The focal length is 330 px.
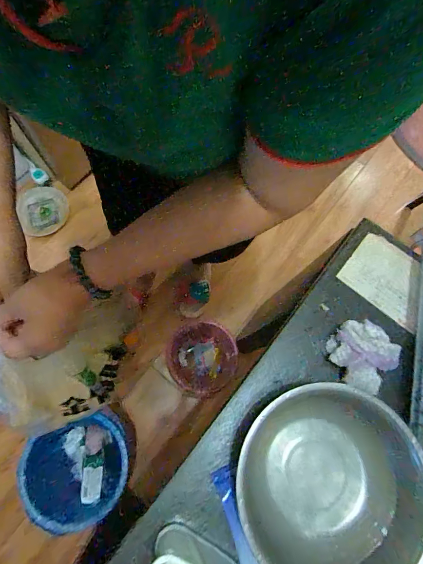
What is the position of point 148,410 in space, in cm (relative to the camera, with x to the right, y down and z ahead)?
(-21.2, 42.6, 112.9)

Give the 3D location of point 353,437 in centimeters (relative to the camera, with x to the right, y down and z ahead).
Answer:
(17.5, 19.2, 42.9)

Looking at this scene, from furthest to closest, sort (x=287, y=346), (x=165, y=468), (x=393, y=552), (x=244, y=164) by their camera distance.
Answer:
(x=165, y=468) > (x=287, y=346) > (x=393, y=552) > (x=244, y=164)

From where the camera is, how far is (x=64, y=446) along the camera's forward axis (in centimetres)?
101.7

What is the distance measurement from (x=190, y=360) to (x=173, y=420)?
7.71 inches

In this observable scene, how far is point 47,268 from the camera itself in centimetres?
40.1

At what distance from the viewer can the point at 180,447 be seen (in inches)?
42.41

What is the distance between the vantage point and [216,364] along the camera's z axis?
3.822 ft

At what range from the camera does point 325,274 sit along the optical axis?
1.727 feet

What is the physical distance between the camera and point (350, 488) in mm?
421

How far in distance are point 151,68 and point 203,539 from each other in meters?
0.518

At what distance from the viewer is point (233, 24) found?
0.250 m

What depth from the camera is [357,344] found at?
45.7 centimetres

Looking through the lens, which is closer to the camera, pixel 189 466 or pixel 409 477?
pixel 409 477

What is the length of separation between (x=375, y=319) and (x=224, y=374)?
29.02 inches

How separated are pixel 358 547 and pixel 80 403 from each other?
406mm

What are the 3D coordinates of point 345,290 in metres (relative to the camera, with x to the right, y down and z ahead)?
(0.201, 0.012, 0.510)

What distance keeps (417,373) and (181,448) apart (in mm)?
834

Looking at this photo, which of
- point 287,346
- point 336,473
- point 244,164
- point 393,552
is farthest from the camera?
point 287,346

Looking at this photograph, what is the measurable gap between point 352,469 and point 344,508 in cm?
4.3

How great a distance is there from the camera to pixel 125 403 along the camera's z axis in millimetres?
1143

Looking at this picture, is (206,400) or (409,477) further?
(206,400)

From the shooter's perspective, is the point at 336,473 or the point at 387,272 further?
the point at 387,272
